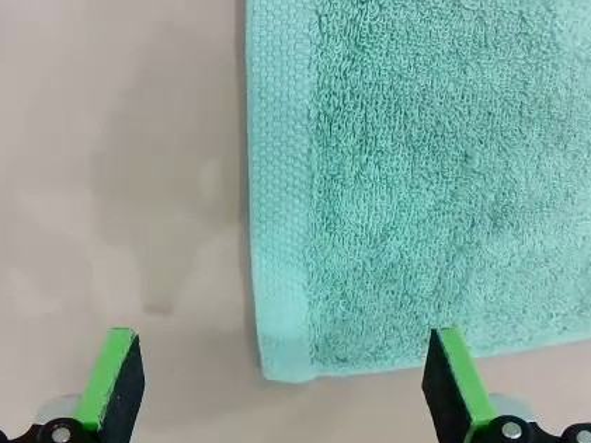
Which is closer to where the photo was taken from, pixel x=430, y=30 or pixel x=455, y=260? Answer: pixel x=430, y=30
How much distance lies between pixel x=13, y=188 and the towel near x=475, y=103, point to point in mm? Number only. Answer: 145
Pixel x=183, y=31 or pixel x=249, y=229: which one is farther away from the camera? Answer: pixel x=249, y=229
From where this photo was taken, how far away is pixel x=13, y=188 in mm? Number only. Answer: 139
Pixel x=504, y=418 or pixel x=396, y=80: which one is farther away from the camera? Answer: pixel x=396, y=80
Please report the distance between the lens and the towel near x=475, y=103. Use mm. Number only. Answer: 148
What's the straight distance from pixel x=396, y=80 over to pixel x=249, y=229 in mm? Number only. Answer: 62
